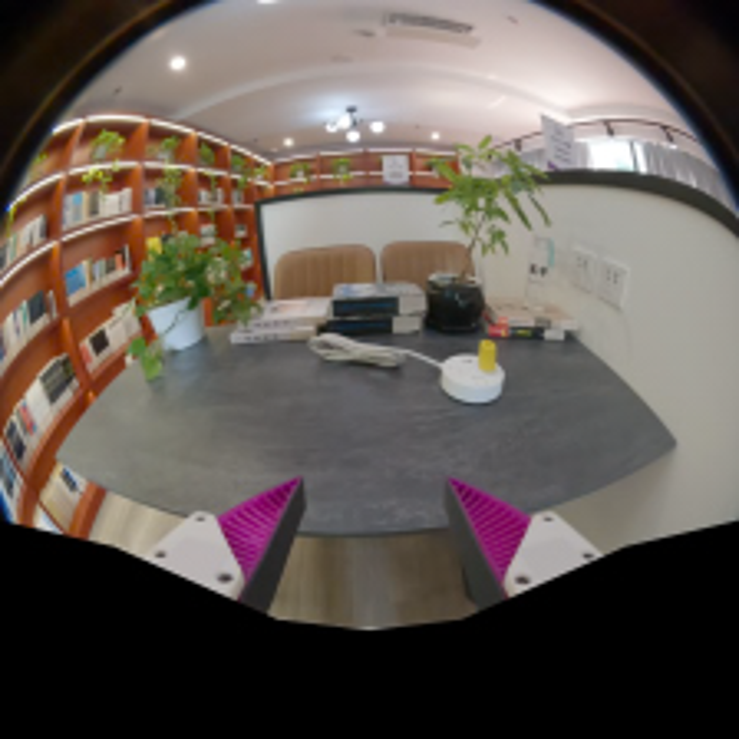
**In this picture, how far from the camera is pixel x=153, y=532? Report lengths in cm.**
About 85.4 centimeters.

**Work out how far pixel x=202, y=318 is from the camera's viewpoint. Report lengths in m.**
Around 0.688 meters.

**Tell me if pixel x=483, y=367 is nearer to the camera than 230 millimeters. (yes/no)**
No.

